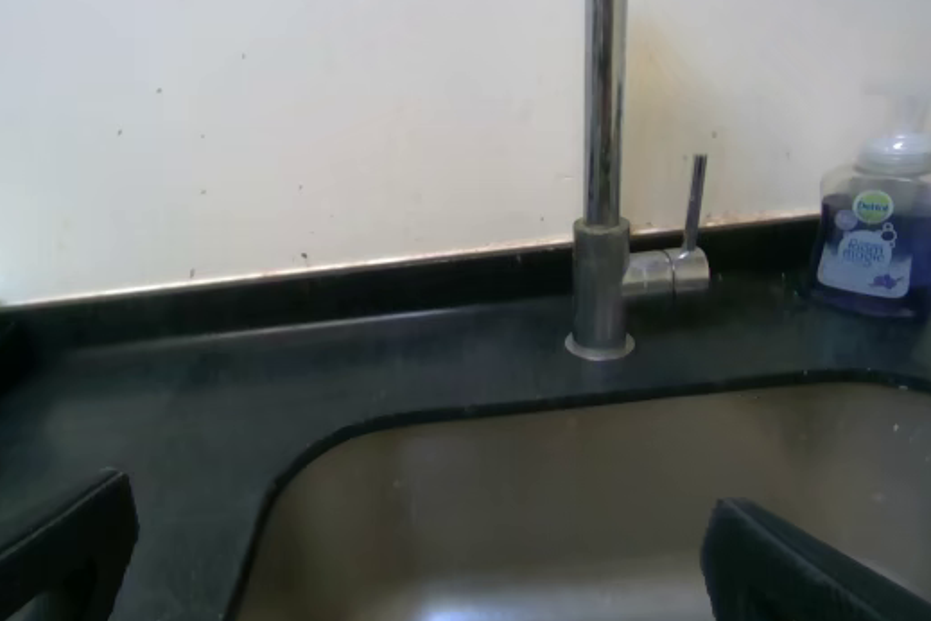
Which way, rightward or leftward in the camera's view, must the faucet be slid to knock into the soap bottle at 890,198? Answer: Rightward
If one sentence says the faucet is not left of centre and another says the faucet is not right of centre, which sentence is correct, the second or the first? Answer: The first
If a pan meant to centre the soap bottle at 890,198 went the wrong way, which edge of the view would the soap bottle at 890,198 drift toward, left or right? Answer: Right
